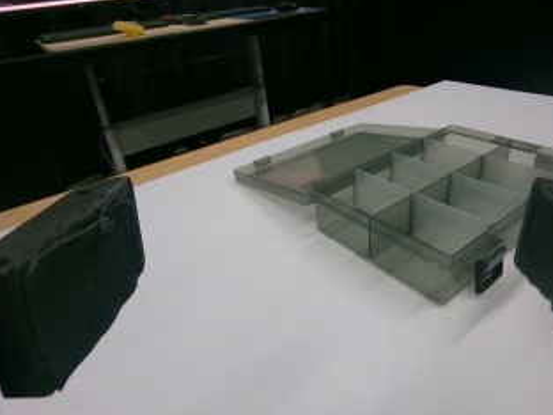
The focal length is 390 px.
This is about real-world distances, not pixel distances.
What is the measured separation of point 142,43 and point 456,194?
1110 millimetres

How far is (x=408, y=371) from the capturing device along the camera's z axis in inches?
8.02

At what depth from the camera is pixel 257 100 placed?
6.055 feet

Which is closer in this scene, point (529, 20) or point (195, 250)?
point (195, 250)

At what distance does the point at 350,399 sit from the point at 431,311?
81mm

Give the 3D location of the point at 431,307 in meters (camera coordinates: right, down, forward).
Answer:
(0.100, 0.064, 0.240)

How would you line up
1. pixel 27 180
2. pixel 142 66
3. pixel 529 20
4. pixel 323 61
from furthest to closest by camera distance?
pixel 323 61 → pixel 142 66 → pixel 27 180 → pixel 529 20

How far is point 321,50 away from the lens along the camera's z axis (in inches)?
82.50

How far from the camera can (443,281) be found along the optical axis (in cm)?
23.3

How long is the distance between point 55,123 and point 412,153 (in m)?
1.725

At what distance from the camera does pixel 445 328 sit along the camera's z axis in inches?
8.83

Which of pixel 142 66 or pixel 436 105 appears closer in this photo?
pixel 436 105

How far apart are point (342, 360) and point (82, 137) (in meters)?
1.813

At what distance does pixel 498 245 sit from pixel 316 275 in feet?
0.406

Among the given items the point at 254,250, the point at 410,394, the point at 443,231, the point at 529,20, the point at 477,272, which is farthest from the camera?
the point at 529,20

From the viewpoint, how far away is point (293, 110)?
2.157 metres

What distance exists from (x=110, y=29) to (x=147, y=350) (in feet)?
4.298

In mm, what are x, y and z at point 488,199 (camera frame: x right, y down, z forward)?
(163, -6, 284)

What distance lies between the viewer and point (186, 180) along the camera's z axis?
0.450 metres

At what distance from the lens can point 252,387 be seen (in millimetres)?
208

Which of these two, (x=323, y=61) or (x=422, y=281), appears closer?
(x=422, y=281)

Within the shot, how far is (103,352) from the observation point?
243 mm

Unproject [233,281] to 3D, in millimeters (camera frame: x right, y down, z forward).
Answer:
(-31, 54, 286)
